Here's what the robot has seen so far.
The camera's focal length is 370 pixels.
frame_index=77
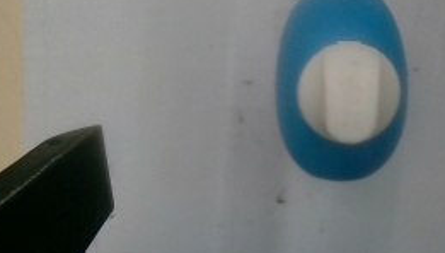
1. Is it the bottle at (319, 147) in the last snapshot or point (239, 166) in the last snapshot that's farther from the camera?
Point (239, 166) in the last snapshot, by depth.
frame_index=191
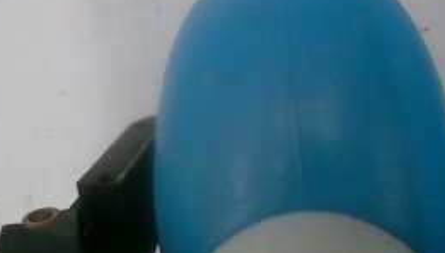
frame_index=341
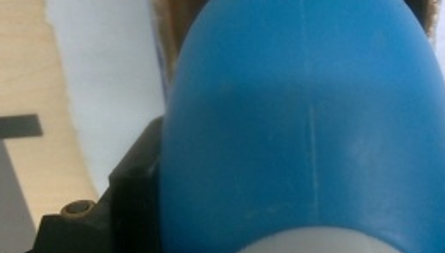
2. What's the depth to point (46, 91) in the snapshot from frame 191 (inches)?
9.4 inches.
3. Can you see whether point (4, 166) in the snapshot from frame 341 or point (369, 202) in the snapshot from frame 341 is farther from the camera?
Point (4, 166) in the snapshot from frame 341 is further away.
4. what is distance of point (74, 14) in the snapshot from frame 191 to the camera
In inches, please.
Around 8.7 inches.
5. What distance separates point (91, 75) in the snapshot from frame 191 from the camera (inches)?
It's 9.1 inches away.
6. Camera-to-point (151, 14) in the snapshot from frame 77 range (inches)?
It's about 12.9 inches away.
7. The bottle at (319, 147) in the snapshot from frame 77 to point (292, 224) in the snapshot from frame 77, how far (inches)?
Roughly 7.4 inches.
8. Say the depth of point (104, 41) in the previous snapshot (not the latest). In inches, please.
The camera is 8.8 inches from point (104, 41) in the previous snapshot (not the latest).
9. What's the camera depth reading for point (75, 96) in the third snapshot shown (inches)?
Depth: 12.8 inches.
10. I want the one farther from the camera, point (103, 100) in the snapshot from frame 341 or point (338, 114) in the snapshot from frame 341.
Point (103, 100) in the snapshot from frame 341, by depth.
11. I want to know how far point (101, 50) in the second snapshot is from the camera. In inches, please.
Around 8.9 inches.
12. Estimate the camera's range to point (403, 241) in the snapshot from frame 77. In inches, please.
I'd say 11.3 inches.
